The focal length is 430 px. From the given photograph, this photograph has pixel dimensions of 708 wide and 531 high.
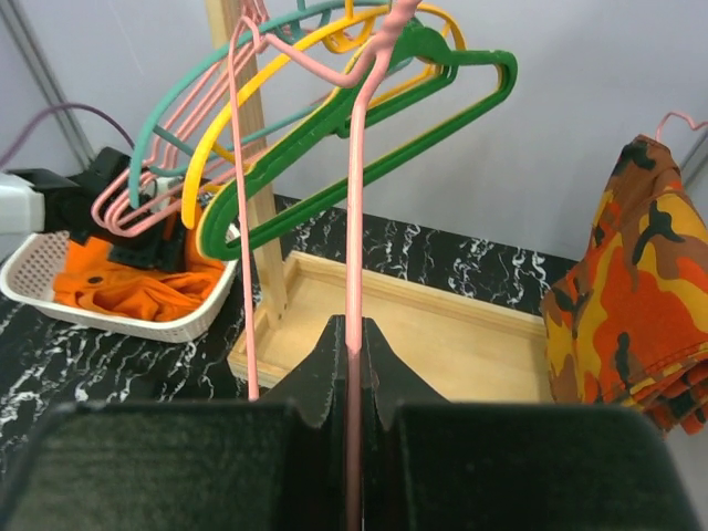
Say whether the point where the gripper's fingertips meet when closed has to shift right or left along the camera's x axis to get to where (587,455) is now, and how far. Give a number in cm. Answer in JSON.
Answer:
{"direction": "right", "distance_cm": 1.9}

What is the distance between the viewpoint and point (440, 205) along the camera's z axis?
861mm

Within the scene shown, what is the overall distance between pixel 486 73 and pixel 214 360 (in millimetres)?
610

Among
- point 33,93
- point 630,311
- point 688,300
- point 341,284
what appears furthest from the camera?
point 33,93

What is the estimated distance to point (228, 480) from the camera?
30 mm

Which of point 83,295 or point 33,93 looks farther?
point 33,93

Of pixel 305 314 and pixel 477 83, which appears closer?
pixel 477 83

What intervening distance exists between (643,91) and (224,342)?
738 millimetres

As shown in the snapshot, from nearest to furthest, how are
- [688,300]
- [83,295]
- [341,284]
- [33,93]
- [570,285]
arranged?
1. [688,300]
2. [570,285]
3. [83,295]
4. [341,284]
5. [33,93]

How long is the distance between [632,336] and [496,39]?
0.45 metres

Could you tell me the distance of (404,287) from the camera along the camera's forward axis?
0.74 metres

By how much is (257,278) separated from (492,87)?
20.16 inches

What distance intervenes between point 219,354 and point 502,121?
1.949ft

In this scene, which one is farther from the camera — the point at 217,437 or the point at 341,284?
the point at 341,284

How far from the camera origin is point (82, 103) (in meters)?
0.92

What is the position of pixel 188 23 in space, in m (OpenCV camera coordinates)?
(-0.284, -0.413, 0.718)

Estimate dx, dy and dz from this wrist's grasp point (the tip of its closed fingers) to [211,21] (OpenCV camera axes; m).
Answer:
(-0.124, -0.233, 0.219)

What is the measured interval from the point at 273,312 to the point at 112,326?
253mm

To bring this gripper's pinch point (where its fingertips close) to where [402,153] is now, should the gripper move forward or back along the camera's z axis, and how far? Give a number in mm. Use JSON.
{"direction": "forward", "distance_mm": 294}

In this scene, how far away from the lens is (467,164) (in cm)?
77.9

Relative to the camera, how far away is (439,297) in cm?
73.2

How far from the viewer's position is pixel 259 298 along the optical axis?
77.0 centimetres

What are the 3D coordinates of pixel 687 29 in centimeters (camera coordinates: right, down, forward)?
(42.1, -30.8, 54.9)

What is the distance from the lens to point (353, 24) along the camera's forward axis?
13.88 inches

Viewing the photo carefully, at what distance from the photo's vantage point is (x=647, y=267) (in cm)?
41.9

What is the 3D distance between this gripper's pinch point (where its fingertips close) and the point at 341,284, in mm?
634

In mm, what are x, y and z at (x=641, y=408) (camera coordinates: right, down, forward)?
(277, 136, 420)
